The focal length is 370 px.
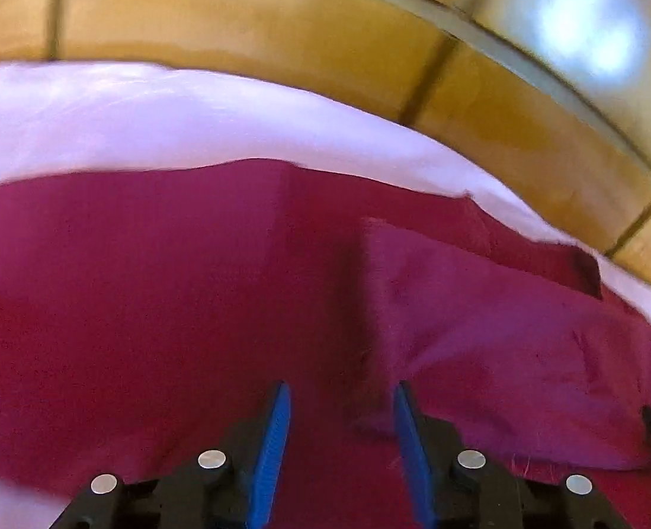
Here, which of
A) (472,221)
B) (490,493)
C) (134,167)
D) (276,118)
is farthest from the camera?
(276,118)

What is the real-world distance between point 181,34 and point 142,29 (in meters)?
0.044

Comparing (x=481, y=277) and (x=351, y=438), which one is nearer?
(x=351, y=438)

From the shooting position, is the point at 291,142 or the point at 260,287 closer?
the point at 260,287

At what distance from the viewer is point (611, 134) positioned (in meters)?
0.316

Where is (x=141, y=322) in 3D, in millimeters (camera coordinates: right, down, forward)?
(-70, 20, 125)

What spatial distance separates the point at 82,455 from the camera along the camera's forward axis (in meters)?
0.089

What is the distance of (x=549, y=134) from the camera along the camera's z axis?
33.6 centimetres

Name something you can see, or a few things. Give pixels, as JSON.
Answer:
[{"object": "sheet", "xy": [47, 125]}]

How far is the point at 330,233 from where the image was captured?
179 millimetres

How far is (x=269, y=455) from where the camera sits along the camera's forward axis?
0.265 feet

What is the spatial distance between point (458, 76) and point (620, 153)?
0.235 m

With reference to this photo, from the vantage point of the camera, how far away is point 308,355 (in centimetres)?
13.7

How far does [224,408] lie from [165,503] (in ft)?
0.188

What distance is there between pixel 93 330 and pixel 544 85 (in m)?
0.415

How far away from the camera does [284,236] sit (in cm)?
17.0

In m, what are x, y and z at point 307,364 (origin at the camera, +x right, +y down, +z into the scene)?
(-0.007, 0.037, 0.134)

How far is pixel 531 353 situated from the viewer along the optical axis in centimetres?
16.4
